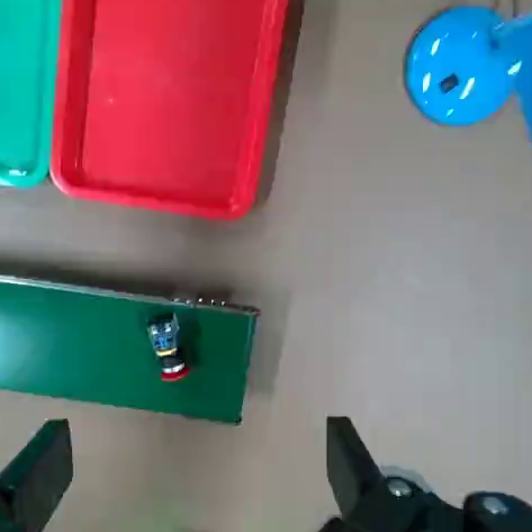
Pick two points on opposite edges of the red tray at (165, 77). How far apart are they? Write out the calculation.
Physical size ≈ 26.1 cm
Edge pixels: (57, 91), (269, 108)
Size in the image = √((269 - 57)² + (108 - 91)²) = 213 px
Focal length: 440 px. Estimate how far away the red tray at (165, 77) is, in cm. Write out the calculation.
Depth = focal length × physical size / size in the image = 440 × 26.1 / 213 = 53.9 cm
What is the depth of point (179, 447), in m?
0.66
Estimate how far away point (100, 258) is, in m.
0.60
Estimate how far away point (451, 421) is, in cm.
65.1
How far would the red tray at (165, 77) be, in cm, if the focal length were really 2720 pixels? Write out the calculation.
Depth = focal length × physical size / size in the image = 2720 × 26.1 / 213 = 333.3 cm
